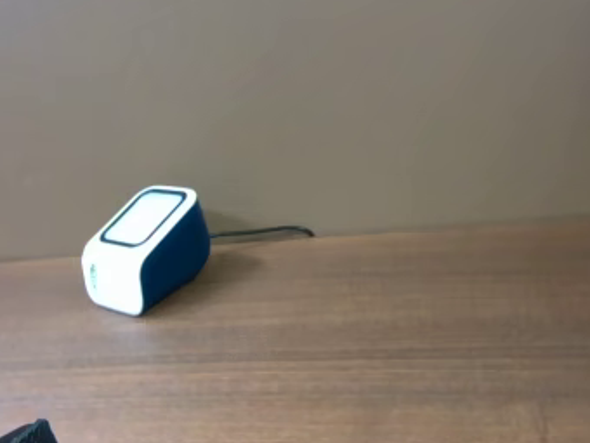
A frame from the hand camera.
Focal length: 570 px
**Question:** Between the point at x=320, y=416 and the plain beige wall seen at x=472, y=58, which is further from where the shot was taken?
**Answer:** plain beige wall seen at x=472, y=58

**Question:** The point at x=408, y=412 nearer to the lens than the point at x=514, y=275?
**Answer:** Yes.

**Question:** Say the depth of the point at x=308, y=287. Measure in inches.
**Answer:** 21.2

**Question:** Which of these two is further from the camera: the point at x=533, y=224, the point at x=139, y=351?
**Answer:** point at x=533, y=224

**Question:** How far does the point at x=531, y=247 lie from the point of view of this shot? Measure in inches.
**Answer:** 21.0

